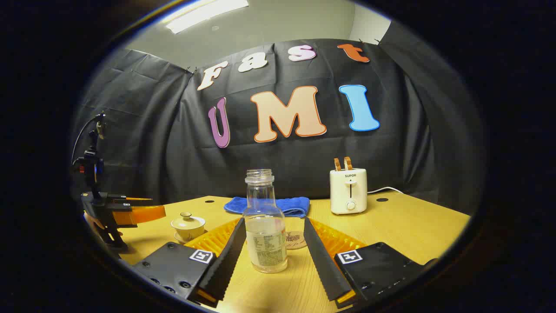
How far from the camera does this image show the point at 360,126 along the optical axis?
56.8cm

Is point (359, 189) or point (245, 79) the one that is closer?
point (359, 189)

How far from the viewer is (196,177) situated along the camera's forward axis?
882 mm

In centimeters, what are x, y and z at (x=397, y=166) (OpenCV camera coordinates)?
(59.8, 3.5, 50.7)

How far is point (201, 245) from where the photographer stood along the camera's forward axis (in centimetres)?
7.6

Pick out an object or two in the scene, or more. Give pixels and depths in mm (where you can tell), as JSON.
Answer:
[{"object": "coaster", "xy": [297, 240], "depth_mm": 263}, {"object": "water bottle", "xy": [265, 224]}, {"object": "teacup", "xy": [188, 226], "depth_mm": 241}]

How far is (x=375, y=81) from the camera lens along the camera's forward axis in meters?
0.519

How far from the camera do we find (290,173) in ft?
2.242

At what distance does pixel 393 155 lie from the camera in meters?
0.513

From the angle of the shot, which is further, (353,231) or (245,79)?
(245,79)

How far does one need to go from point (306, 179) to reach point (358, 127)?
0.386m

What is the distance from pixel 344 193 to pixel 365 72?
78.3 centimetres

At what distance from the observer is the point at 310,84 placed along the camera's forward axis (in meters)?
0.645

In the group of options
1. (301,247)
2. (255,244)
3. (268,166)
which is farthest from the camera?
(268,166)

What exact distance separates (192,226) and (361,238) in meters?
0.395

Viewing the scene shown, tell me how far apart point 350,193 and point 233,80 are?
40.89 inches

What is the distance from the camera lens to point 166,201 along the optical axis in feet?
2.798

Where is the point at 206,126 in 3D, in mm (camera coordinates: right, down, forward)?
(-498, -264, 855)
